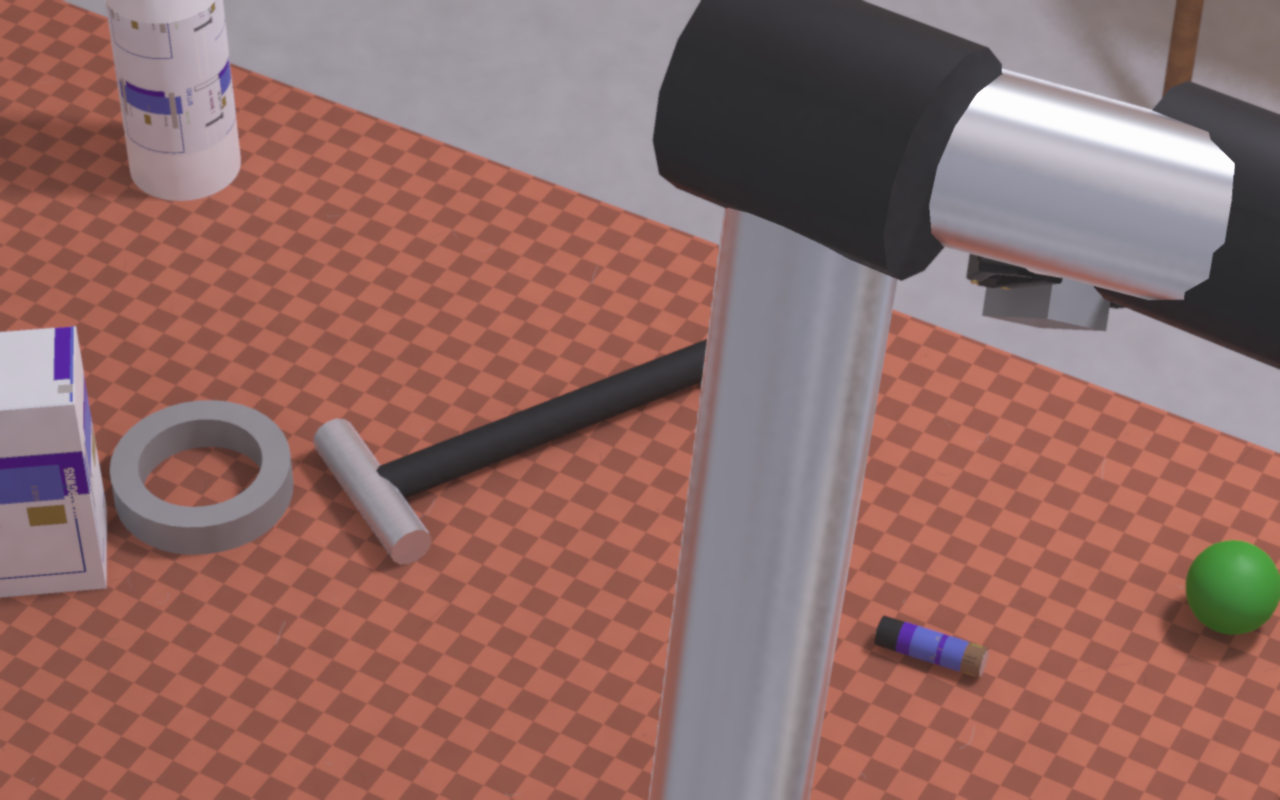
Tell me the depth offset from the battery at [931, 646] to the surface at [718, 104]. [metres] -0.65 m
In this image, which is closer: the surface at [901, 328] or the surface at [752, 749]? The surface at [752, 749]
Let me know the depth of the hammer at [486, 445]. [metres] 1.92 m
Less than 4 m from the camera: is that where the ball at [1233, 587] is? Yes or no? Yes
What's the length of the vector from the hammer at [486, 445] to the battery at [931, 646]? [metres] 0.31 m
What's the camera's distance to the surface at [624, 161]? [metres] 3.31 m
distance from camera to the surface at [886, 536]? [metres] 1.90 m
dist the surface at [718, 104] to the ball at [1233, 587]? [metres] 0.74 m
